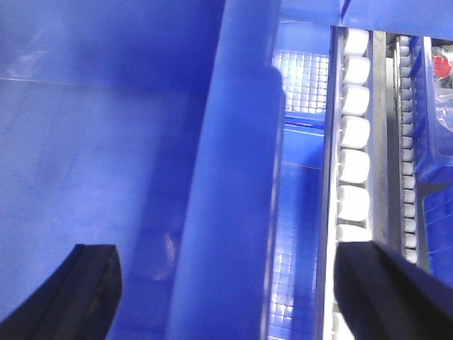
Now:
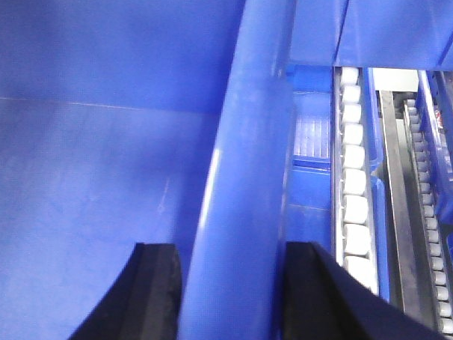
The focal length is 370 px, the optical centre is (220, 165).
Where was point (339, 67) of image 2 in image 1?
[344, 28]
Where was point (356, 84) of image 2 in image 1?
[365, 52]
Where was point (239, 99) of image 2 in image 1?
moved
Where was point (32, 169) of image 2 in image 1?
out of view
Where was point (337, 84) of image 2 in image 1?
[339, 51]
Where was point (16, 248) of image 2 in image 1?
out of view
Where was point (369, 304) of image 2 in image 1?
on the gripper
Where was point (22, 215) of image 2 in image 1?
out of view
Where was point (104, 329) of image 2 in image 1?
on the gripper
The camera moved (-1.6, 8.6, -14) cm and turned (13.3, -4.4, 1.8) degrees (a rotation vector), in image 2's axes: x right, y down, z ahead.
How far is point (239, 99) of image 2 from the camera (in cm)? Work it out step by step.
Same point in image 1: it moved, so can't triangulate
Depth: about 11.8 cm
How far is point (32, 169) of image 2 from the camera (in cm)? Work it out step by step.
Same point in image 1: out of view, so can't triangulate
Depth: about 30.3 cm
